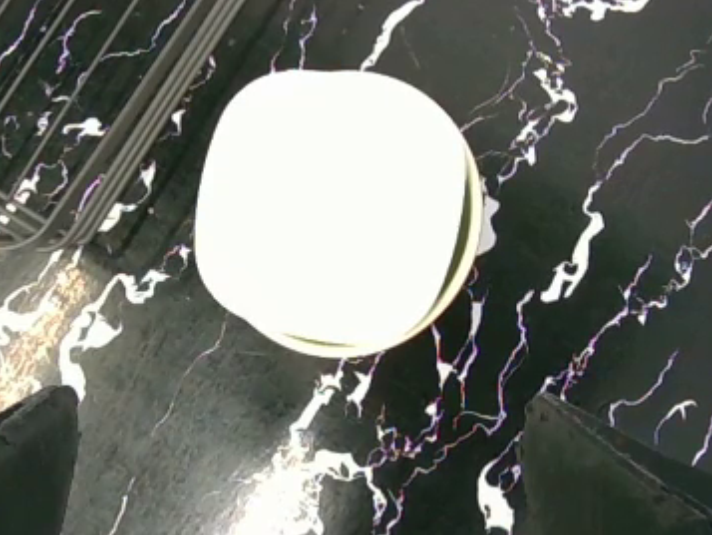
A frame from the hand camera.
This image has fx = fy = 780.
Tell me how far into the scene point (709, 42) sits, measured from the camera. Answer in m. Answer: 0.418
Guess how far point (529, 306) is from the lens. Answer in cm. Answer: 39.6
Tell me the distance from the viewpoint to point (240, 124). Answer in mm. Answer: 310
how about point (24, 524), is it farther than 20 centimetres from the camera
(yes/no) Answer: No.
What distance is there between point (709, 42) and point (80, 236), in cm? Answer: 33.8
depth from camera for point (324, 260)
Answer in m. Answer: 0.307
